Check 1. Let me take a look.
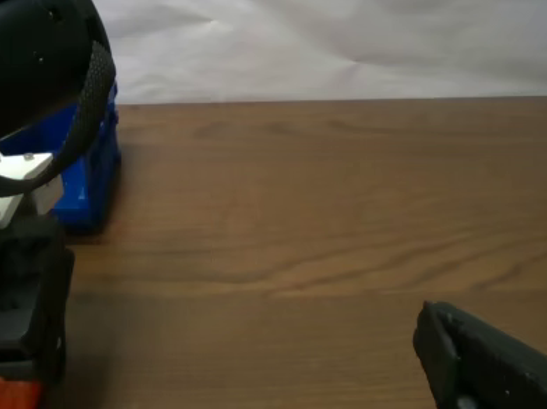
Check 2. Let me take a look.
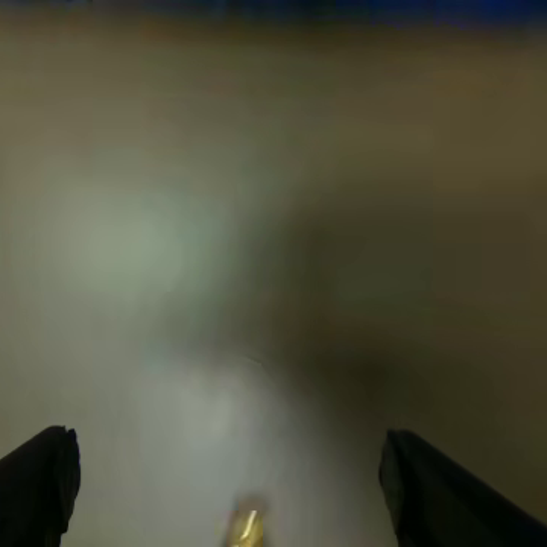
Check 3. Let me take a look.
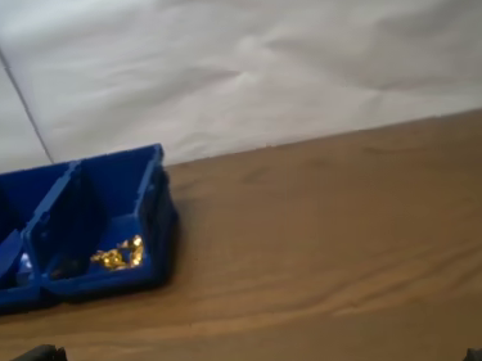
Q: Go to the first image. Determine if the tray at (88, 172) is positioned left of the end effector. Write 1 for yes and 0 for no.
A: 1
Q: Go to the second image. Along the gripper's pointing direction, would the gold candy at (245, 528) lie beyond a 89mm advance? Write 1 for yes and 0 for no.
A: 0
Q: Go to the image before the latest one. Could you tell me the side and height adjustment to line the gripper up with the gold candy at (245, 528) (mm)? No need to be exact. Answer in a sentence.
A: Go 3mm to the right and 131mm down.
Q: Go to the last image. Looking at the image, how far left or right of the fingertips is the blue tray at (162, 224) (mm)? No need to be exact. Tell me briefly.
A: Around 110mm to the left.
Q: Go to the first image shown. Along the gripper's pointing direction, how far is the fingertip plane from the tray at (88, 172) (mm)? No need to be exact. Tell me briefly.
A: The tray at (88, 172): 241mm.
